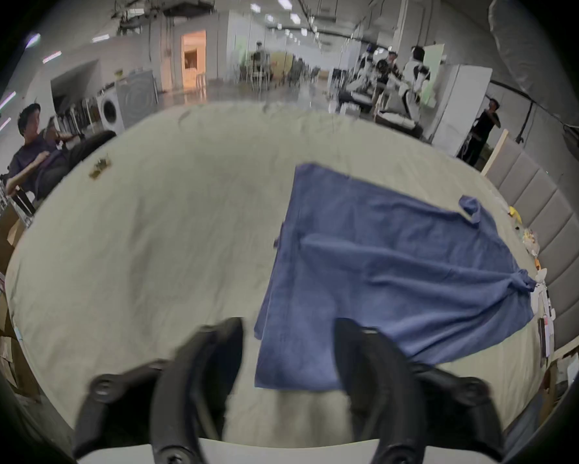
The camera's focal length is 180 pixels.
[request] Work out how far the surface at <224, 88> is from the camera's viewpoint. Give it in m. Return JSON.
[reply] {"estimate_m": 4.008}
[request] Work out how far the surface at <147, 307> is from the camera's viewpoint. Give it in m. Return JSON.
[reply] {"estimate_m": 0.124}
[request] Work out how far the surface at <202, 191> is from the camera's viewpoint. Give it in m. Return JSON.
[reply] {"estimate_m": 0.231}
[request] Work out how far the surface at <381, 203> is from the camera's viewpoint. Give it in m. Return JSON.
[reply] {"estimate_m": 0.250}
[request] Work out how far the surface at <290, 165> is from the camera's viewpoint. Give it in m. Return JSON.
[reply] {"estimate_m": 0.293}
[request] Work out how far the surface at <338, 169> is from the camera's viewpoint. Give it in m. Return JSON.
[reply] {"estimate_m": 0.304}
